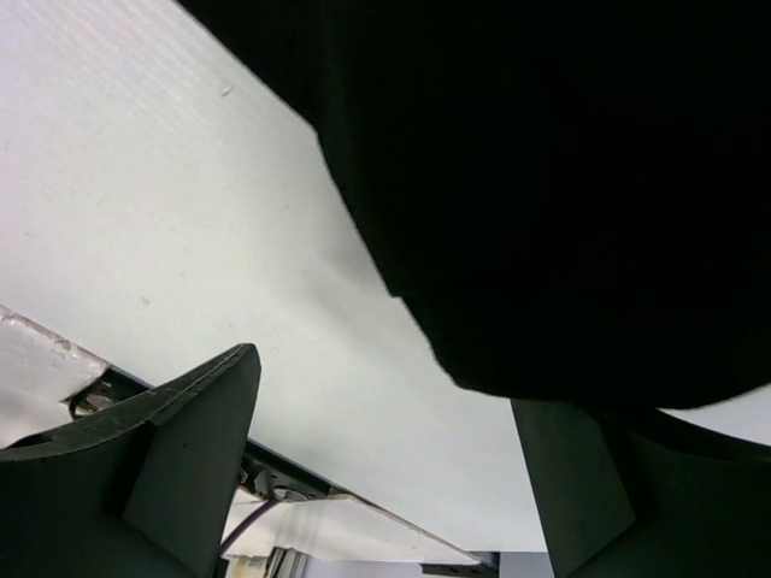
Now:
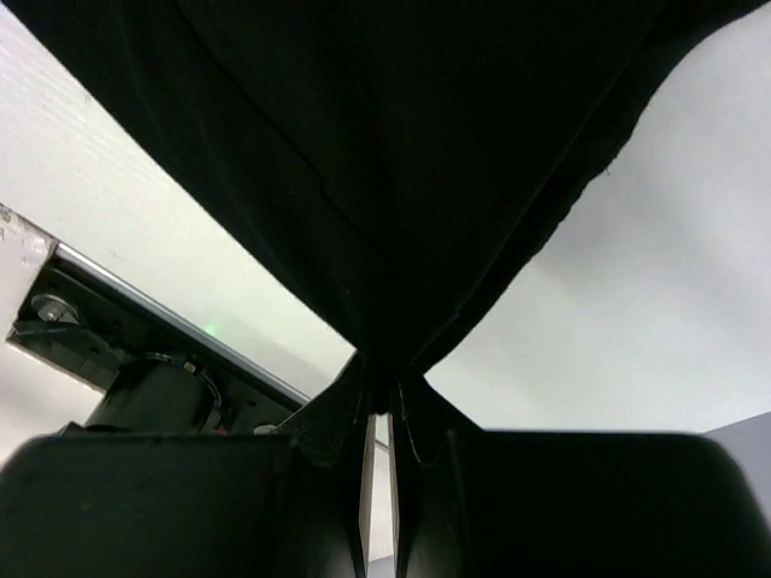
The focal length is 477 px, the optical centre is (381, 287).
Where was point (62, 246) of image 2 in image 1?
[113, 365]
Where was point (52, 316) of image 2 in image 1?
[103, 406]
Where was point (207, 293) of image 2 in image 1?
hidden
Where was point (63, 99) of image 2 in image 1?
[124, 299]
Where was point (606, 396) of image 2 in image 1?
hidden
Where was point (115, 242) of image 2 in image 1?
[162, 374]
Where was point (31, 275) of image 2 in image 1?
[86, 379]
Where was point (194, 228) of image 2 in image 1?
hidden
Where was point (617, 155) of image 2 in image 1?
hidden
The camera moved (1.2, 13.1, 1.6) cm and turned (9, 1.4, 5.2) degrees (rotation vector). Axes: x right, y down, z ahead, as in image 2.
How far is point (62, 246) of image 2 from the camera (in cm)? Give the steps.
Same point in image 1: (113, 365)
Lens distortion: small
Without the rotation = (113, 365) rotated by (-9, -1.4, -5.2) degrees = (97, 473)
Disparity in y = 473 − 246 = 227 px
Pixels from centre = 473 − 287 = 186 px
Depth = (focal length × move down − pixels from centre × move ahead) / disparity = (477 × 13.1 − 186 × 1.6) / 227 = (6248.7 − 297.6) / 227 = 5951.1 / 227 = 26.2 cm
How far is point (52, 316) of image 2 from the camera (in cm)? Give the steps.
Same point in image 1: (103, 406)
Lens distortion: small
Without the rotation = (103, 406) rotated by (-9, -1.4, -5.2) degrees = (86, 520)
Disparity in y = 520 − 316 = 204 px
Pixels from centre = 520 − 287 = 233 px
Depth = (focal length × move down − pixels from centre × move ahead) / disparity = (477 × 13.1 − 233 × 1.6) / 204 = (6248.7 − 372.8) / 204 = 5875.9 / 204 = 28.8 cm
